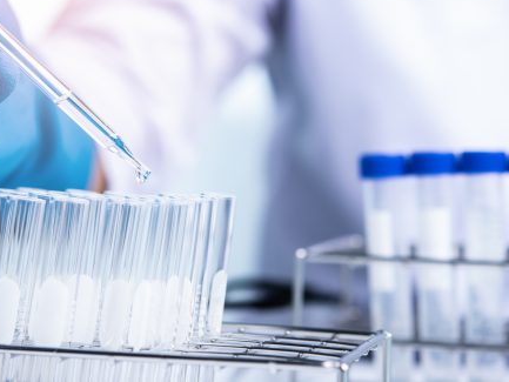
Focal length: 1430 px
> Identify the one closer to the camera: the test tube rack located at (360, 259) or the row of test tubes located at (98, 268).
The row of test tubes
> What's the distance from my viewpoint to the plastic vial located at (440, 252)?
Approximately 0.572 m
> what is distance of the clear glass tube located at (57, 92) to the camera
Approximately 0.507 m
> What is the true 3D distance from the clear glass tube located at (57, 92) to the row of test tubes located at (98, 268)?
Approximately 0.066 m
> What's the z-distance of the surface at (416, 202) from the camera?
Approximately 0.591 m
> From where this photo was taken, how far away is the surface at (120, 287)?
Approximately 0.482 m
